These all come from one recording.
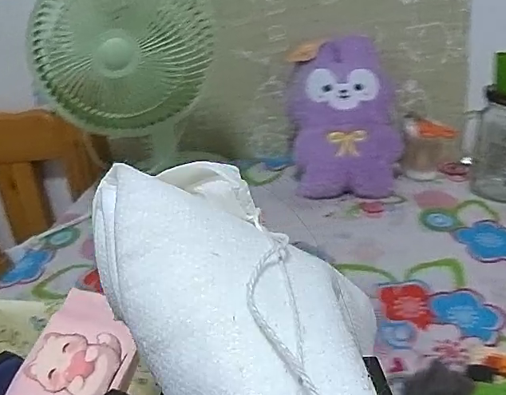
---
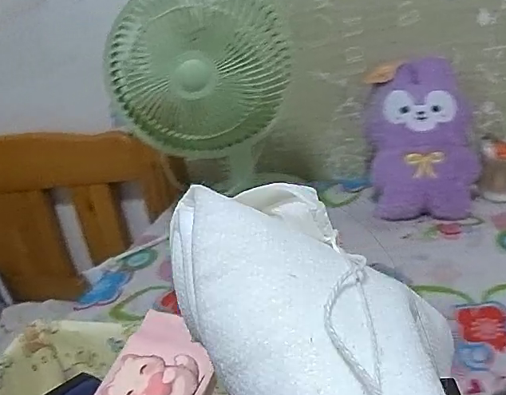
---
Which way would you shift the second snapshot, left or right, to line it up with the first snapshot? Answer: left
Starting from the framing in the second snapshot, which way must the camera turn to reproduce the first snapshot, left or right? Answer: right
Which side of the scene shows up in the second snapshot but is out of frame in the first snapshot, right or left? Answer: left
